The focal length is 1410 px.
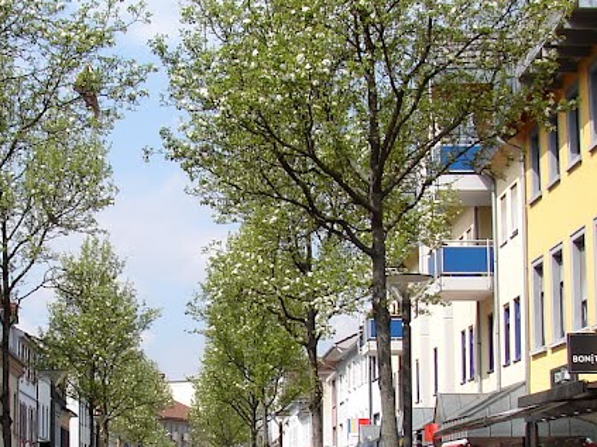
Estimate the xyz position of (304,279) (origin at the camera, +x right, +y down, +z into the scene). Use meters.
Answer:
(0.11, 1.15, 29.03)

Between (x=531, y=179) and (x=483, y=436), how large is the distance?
19.7 feet

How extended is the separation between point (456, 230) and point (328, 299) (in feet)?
45.9

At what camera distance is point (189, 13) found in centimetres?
1930

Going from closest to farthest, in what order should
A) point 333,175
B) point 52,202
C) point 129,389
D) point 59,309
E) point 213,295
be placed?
point 333,175 < point 52,202 < point 213,295 < point 59,309 < point 129,389

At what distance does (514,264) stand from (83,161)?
12099 mm

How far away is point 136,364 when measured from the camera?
58922mm

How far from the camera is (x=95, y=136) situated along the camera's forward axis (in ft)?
69.2

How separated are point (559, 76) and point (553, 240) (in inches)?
150

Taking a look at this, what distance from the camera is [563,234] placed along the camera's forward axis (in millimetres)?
30298

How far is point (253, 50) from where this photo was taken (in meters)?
18.4

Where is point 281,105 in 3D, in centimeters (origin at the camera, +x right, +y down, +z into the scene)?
(-22, -150, 1803)

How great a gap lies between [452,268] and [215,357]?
48.6ft

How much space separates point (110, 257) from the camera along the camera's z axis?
50904 mm

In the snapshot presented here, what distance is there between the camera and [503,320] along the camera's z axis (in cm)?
3662

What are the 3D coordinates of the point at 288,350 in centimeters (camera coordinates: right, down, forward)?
(-29, 371, 4143)

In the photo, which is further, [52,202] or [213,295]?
[213,295]

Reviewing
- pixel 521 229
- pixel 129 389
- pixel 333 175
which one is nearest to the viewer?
pixel 333 175

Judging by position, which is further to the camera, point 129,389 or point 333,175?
point 129,389

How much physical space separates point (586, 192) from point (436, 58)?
10748 mm

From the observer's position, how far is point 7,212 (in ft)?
91.9

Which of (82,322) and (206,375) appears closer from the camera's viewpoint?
(82,322)

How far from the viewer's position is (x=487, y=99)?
62.6 feet
